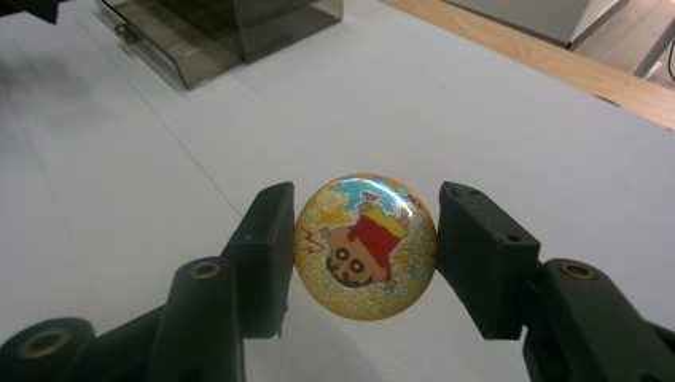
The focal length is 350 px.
1. What's the spatial distance between pixel [61, 282] and the round cartoon badge at [366, 245]?
21.2 centimetres
2. What's the spatial distance between pixel [346, 271] and pixel [344, 309]?
0.9 centimetres
3. What's the spatial distance between pixel [344, 40] and pixel [215, 215]?
24.1 centimetres
4. What's the spatial distance between pixel [214, 245] and pixel [190, 163]?
7.9 centimetres
